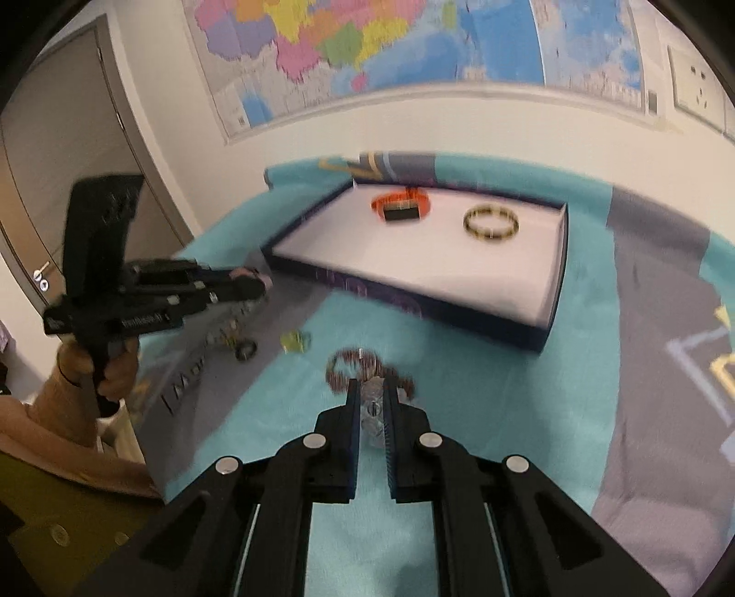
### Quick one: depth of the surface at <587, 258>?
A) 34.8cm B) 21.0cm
B

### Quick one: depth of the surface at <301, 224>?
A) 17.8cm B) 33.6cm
B

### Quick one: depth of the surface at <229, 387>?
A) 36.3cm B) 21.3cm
B

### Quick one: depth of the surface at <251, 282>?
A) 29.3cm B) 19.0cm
B

